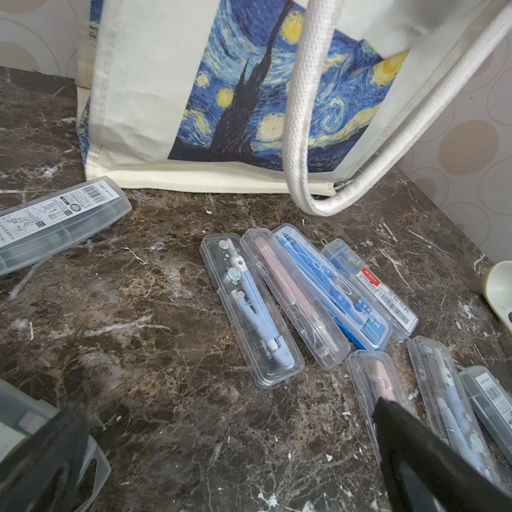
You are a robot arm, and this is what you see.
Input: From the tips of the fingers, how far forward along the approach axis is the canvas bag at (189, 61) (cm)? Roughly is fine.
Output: about 17 cm
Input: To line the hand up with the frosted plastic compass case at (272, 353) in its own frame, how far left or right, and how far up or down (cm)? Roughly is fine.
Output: 3 cm to the right and 8 cm down
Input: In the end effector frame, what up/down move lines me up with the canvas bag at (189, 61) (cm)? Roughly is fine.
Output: 11 cm up
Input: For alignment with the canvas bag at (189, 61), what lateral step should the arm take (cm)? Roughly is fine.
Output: 3 cm to the left
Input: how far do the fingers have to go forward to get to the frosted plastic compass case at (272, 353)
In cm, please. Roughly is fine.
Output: about 11 cm
